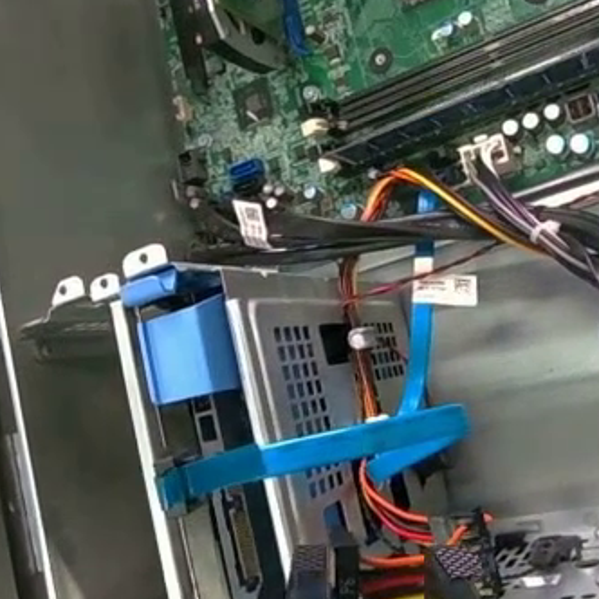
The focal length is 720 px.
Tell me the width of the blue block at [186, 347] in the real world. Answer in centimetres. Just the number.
2.8
